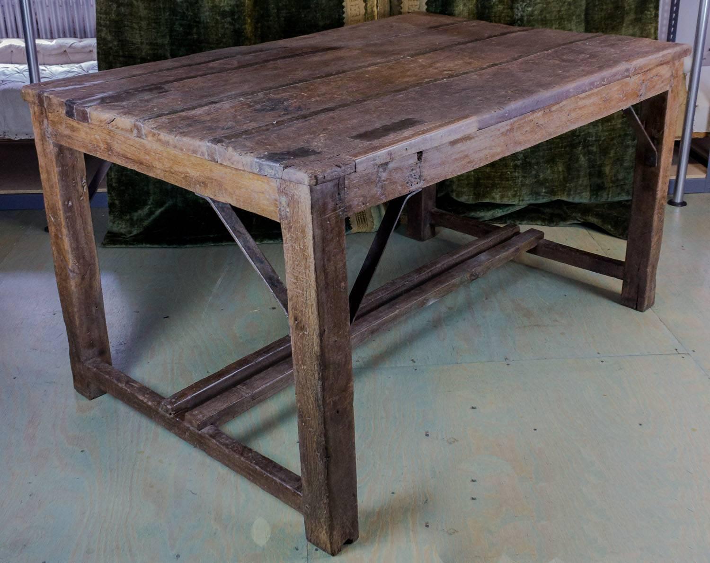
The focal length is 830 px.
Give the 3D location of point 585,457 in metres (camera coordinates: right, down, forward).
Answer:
(0.52, 0.39, 1.86)

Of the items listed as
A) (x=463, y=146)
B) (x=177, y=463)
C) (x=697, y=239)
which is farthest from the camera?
(x=697, y=239)

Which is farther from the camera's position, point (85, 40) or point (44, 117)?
point (85, 40)

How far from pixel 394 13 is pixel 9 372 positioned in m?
1.80

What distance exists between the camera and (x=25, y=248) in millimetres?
3008

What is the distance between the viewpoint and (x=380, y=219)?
321 centimetres

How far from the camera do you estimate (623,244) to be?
3.00m

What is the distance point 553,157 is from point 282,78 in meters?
1.50

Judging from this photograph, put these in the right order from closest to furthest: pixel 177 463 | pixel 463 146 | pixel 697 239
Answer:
pixel 463 146 → pixel 177 463 → pixel 697 239

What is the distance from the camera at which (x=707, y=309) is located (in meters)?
2.51

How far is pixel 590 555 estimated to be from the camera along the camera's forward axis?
1.58m

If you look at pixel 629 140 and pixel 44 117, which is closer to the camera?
pixel 44 117

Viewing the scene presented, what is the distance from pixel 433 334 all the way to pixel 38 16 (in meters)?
2.11

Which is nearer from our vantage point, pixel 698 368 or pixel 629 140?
pixel 698 368

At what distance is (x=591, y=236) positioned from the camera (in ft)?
10.1

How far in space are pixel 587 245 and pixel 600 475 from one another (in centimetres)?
133

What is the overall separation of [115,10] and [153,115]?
55.3 inches

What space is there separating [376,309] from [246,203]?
895 mm

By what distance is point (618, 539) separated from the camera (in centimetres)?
162

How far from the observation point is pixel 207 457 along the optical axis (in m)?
1.91

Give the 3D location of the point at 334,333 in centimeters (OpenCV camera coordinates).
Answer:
(-4, 9, 146)

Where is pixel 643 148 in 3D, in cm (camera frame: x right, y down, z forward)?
(81, -37, 234)

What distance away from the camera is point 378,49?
85.6 inches
